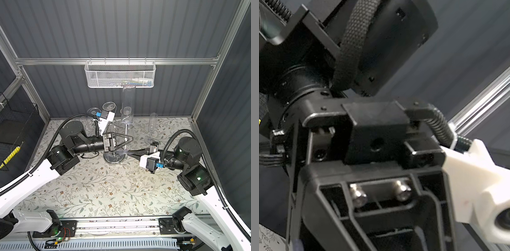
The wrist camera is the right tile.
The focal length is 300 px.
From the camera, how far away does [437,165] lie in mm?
148

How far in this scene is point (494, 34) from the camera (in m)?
0.891

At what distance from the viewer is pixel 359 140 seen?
0.132 metres

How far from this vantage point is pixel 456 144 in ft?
0.632

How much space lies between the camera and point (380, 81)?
0.209 metres

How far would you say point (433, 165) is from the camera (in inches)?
5.80

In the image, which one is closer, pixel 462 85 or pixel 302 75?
pixel 302 75

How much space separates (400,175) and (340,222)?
3.7 centimetres

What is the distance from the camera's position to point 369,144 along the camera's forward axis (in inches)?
5.30

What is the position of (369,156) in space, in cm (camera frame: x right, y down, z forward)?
(-0.8, 1.3, 13.8)

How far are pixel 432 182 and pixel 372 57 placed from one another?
0.291ft

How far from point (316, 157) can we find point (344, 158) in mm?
13

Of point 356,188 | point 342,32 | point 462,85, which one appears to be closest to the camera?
point 356,188

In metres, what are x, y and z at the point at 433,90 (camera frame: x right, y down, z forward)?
(0.119, -0.082, 0.895)

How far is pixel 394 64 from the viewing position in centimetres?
20.7

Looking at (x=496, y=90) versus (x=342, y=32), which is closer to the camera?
(x=342, y=32)

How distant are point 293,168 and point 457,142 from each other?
0.101 meters

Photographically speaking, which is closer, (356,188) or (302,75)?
(356,188)

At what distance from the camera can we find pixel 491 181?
0.588ft

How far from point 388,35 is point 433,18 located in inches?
1.16

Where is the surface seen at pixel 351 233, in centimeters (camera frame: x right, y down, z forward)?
(-1.3, 3.9, 11.3)

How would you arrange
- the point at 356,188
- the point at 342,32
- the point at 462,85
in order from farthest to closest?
the point at 462,85
the point at 342,32
the point at 356,188

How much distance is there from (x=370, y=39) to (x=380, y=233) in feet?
0.365
